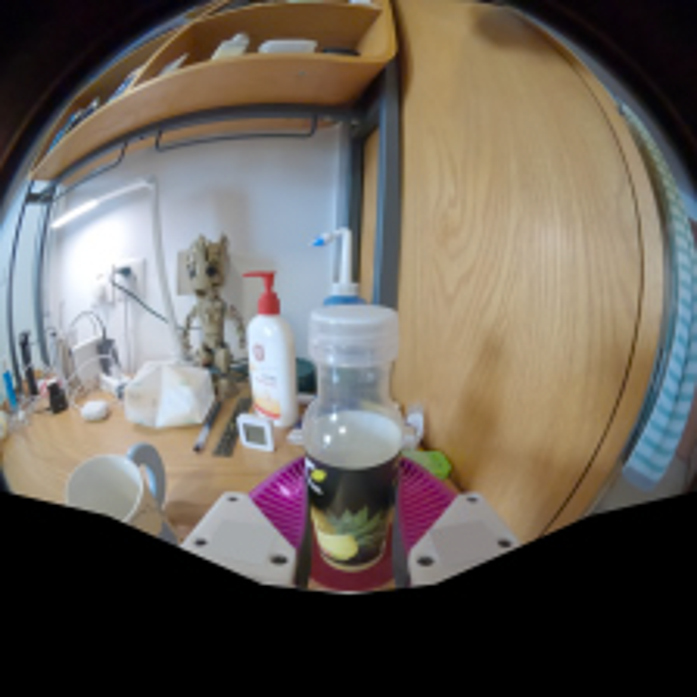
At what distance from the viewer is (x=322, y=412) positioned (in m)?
0.10

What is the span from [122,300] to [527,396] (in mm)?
686

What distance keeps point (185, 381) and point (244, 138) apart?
39.8 cm

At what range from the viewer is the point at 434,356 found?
298 mm

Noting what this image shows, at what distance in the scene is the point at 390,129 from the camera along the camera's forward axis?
0.29m

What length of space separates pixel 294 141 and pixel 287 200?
5.73 inches

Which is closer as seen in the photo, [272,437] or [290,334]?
[272,437]

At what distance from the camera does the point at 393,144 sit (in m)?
0.30

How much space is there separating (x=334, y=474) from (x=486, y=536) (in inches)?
2.50

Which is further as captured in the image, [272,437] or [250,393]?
[250,393]

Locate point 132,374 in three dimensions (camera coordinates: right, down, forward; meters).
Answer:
(-0.493, 0.063, 0.462)

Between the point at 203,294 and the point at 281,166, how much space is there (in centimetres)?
32.0

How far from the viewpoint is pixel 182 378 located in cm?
30.9

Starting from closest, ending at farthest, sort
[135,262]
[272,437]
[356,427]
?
[356,427], [272,437], [135,262]

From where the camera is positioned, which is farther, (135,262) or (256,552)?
(135,262)

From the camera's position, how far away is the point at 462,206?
0.22m

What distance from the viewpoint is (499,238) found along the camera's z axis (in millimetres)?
185

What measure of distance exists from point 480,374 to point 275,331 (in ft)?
0.73

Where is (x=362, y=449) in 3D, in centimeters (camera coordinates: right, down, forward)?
(0.5, 3.9, 9.8)

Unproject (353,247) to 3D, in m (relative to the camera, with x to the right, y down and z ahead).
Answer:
(0.006, -0.195, 0.509)

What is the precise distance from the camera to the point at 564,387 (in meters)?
0.14

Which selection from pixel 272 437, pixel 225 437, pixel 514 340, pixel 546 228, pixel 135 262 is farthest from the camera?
pixel 135 262

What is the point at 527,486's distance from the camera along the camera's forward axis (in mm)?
158
